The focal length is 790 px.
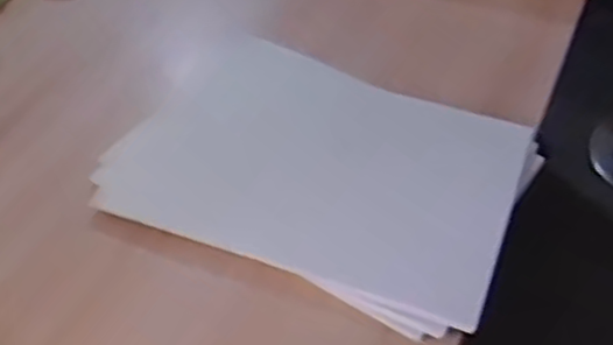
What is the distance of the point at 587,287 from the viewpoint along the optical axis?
175.8 cm

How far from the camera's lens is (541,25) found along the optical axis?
3.078 feet

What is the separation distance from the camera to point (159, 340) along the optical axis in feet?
2.260

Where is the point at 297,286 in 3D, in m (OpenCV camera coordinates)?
(-0.008, 0.099, 0.693)

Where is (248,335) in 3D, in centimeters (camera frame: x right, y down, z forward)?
(-5.0, 14.0, 68.1)

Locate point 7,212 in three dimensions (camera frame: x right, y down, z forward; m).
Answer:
(-0.286, 0.038, 0.745)

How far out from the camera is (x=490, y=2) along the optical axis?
3.168ft

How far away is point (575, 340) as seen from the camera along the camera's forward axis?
176.5 cm

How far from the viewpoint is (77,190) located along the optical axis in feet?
2.484

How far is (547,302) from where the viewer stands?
177.6 cm

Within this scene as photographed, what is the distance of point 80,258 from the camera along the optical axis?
724 mm

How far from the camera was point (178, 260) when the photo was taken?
0.712 m
